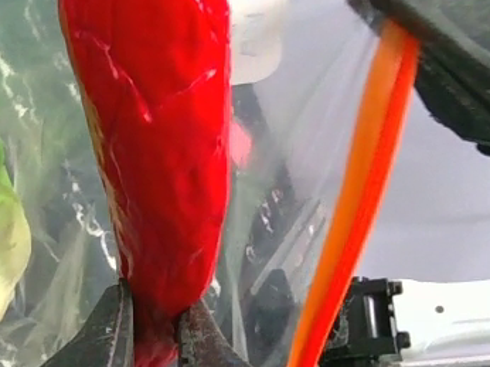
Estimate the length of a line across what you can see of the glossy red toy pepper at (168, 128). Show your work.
Real size ≈ 2.3 cm
Opposite edges: (94, 144), (230, 116)
Size in the image = sqrt((230 - 94)^2 + (144 - 116)^2) = 139 px
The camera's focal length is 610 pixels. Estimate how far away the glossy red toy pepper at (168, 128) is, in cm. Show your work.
Depth = focal length * real size / size in the image = 610 * 2.3 / 139 = 10.1 cm
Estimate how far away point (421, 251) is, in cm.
82.0
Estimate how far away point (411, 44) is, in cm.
14.0
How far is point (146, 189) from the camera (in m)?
0.104
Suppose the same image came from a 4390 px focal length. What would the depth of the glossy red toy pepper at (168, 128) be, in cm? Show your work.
Depth = focal length * real size / size in the image = 4390 * 2.3 / 139 = 72.6 cm
